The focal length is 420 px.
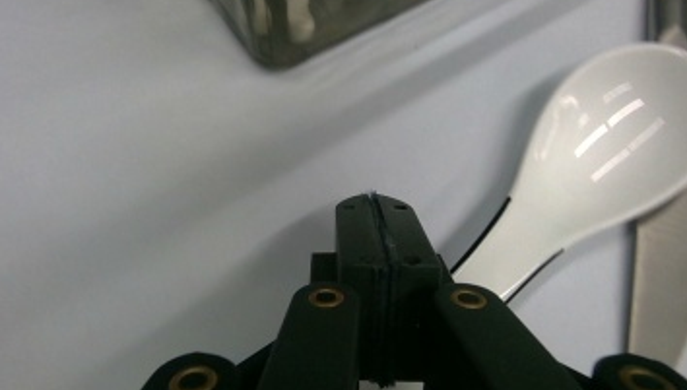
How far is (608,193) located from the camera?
0.12 metres

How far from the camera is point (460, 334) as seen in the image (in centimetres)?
6.2

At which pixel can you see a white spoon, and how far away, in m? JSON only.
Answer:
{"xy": [635, 140], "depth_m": 0.118}

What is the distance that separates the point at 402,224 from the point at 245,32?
79 mm

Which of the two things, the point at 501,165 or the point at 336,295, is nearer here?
the point at 336,295

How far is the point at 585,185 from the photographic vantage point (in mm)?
125

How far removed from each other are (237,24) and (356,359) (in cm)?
10.9

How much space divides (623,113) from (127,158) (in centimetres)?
13.7

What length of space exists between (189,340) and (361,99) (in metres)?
0.09

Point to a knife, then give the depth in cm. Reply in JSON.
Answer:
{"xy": [676, 270], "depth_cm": 11.8}

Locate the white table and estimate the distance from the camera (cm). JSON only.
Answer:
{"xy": [98, 195], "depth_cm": 11.9}

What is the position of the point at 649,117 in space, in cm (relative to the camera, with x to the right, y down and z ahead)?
(7.7, -2.0, 10.8)

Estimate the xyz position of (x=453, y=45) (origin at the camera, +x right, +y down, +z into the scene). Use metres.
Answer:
(0.038, -0.052, 0.149)

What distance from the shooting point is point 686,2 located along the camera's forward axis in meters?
0.16

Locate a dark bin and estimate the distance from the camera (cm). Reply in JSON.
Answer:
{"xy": [330, 16], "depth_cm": 12.7}

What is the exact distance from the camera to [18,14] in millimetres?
141

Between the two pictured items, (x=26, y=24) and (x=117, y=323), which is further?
(x=26, y=24)

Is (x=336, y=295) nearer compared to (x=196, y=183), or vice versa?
(x=336, y=295)

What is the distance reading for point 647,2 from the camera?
0.529 ft

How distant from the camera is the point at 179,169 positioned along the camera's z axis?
12.4cm

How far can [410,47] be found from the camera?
0.483ft
